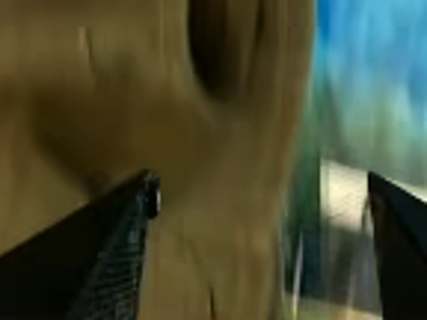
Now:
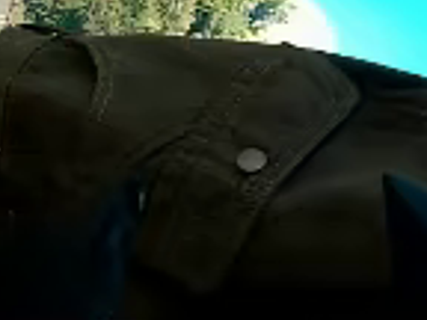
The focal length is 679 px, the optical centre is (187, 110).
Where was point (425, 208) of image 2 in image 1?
on the gripper
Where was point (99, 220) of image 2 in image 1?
on the gripper
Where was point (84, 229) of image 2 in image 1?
on the gripper
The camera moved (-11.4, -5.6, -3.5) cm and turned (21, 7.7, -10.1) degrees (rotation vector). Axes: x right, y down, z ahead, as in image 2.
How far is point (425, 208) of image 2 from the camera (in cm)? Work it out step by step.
Match in image 1: it moves with the camera, so can't triangulate
Depth ~ 14.1 cm
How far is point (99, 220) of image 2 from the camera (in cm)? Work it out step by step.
Match in image 1: it moves with the camera, so can't triangulate
Depth ~ 13.7 cm
